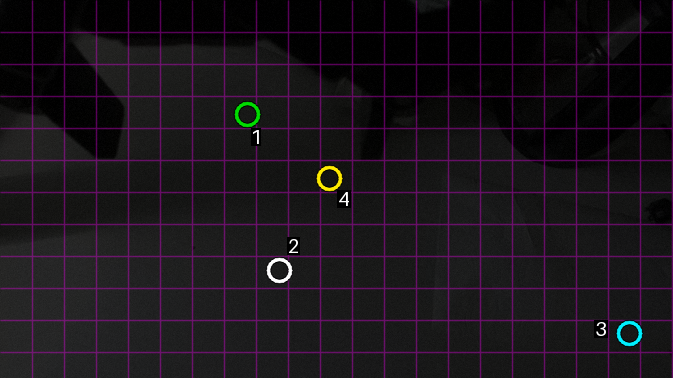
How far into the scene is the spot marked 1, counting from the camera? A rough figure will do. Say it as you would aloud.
Fifty-two centimetres
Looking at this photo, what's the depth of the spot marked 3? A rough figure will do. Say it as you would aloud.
Forty-nine centimetres
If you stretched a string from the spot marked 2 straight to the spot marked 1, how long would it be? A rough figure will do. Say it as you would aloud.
Nineteen centimetres
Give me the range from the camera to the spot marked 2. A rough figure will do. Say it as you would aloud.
Forty-five centimetres
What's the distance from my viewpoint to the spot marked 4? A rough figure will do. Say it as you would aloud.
Fifty-one centimetres
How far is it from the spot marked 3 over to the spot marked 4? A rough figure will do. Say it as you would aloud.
Thirty-seven centimetres
